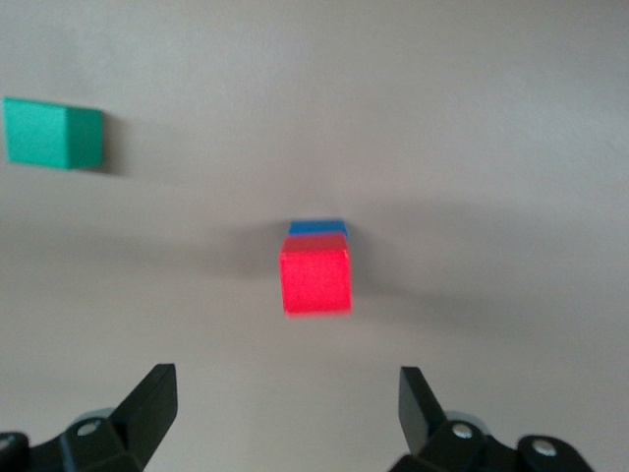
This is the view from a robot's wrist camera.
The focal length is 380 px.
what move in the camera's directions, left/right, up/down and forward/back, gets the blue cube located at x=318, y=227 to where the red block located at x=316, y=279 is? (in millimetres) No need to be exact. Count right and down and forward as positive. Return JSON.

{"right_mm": -2, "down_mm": 40, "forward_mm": -54}

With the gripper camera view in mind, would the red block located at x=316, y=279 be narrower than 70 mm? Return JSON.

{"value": true}

